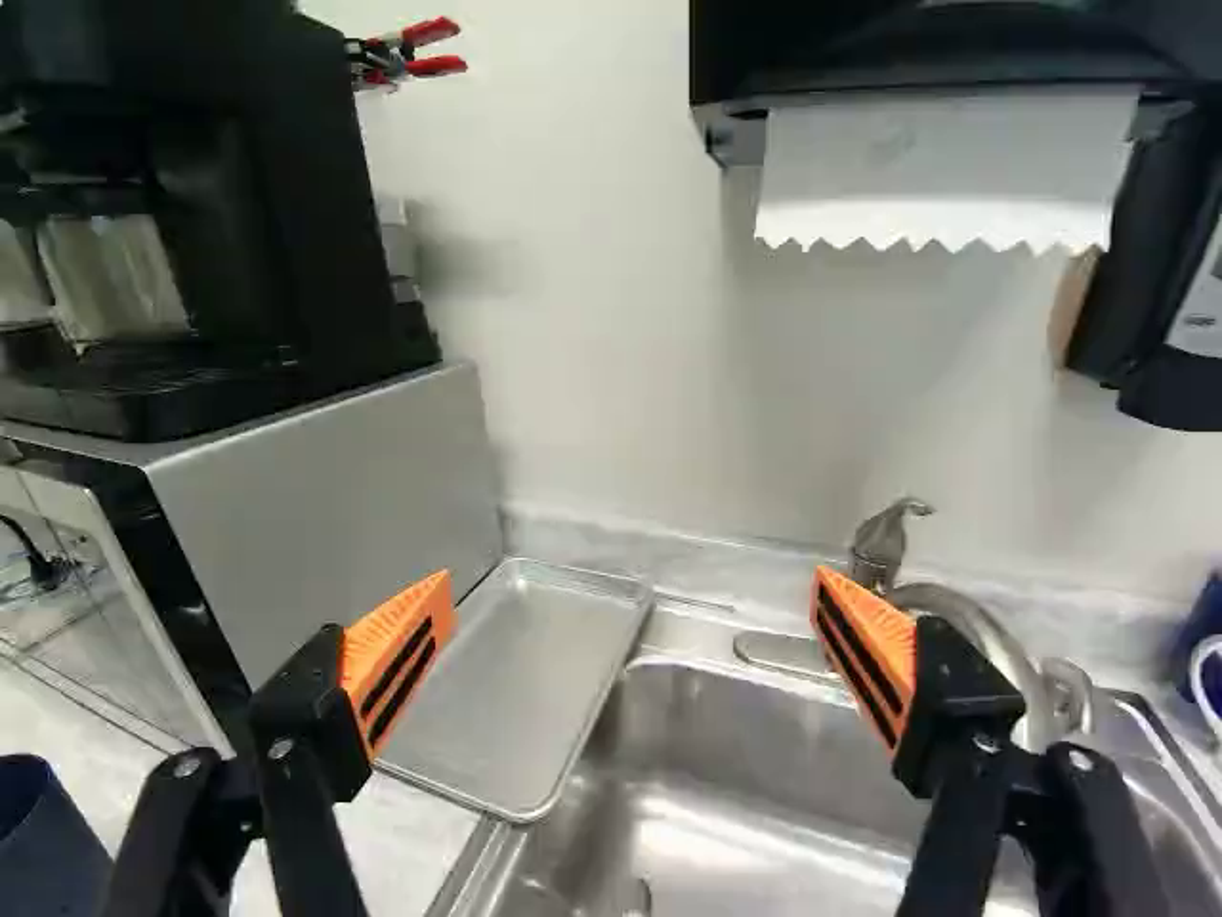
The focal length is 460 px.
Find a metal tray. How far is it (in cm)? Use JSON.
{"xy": [512, 692], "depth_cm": 48.9}
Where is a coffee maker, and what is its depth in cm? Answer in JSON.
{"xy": [189, 211], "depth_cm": 33.3}
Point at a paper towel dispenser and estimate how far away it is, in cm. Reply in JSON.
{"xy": [936, 48], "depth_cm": 23.9}
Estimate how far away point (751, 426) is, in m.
0.551
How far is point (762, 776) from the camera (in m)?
0.534
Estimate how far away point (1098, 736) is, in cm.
43.6
